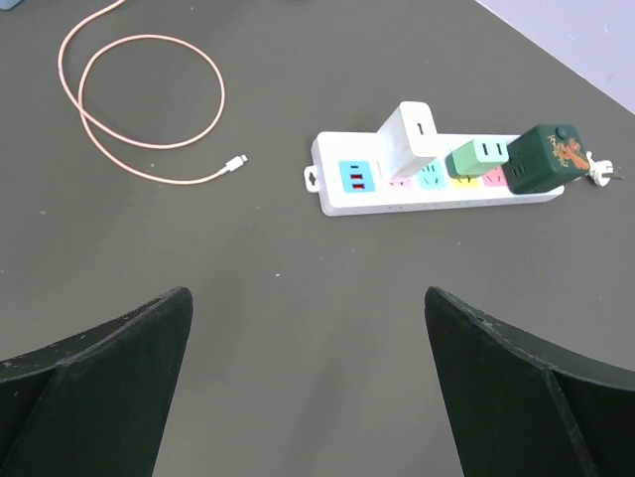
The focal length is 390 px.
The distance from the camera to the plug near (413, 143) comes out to 33.6 centimetres.
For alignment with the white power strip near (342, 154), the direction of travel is right.
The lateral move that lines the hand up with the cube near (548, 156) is 23.3 centimetres right.
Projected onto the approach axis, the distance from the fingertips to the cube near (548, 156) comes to 22.9 centimetres.
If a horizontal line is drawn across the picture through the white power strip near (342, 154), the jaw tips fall below it.
